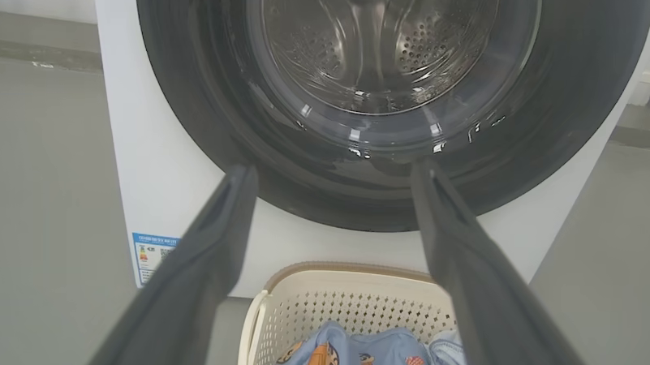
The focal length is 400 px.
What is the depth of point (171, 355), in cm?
6.0
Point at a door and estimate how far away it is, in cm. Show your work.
Location: (191, 60)
Edge pixels: (140, 25), (648, 25)
Span in the image = 648 - 140 = 508 px
Real span ≈ 49.2 cm
Distance = focal length × real span / span in the image = 400 × 49.2 / 508 = 38.7 cm
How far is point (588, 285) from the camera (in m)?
0.796
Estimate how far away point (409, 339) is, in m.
0.526
